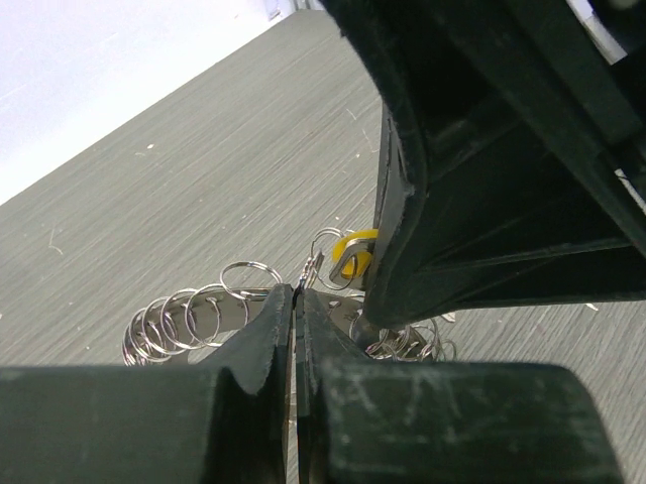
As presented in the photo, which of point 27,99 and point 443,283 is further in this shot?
point 27,99

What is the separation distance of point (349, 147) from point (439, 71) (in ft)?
1.272

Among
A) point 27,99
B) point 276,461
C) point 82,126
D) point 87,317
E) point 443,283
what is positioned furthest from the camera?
point 82,126

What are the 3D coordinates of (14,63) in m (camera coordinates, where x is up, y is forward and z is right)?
(0.222, 0.517, -0.382)

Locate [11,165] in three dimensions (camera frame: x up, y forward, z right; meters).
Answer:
(0.101, 0.554, -0.414)

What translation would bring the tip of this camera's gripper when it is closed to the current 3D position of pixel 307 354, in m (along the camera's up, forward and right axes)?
(-0.004, -0.062, 0.007)

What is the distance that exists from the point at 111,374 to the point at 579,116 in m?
0.064

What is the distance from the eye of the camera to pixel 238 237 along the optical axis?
389 millimetres

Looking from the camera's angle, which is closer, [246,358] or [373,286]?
[246,358]

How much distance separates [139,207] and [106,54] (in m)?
0.279

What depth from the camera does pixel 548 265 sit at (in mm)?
113

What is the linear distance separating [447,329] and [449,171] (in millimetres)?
225

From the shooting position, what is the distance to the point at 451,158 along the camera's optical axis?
0.073 meters

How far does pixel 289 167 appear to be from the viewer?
1.458 feet

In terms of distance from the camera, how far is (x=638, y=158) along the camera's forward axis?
2.56 inches

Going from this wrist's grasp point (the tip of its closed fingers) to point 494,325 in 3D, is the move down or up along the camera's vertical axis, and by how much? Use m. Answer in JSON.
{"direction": "down", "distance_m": 0.034}

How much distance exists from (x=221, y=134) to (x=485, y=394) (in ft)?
1.735

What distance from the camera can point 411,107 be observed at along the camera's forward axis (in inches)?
2.47

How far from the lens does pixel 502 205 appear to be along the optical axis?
0.313 feet

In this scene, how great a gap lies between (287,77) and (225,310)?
0.499m

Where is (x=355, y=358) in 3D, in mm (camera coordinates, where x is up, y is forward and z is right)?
(-23, 85, 6)

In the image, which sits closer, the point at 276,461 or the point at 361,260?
the point at 276,461

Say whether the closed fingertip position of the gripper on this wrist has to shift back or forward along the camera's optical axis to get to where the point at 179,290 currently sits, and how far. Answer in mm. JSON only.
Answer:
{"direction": "forward", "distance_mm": 212}

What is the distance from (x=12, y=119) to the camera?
1.763ft

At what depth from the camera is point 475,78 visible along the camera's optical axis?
0.065 meters

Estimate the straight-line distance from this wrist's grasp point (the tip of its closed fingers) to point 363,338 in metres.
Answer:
0.034

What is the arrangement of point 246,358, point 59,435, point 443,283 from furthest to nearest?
point 443,283 → point 246,358 → point 59,435
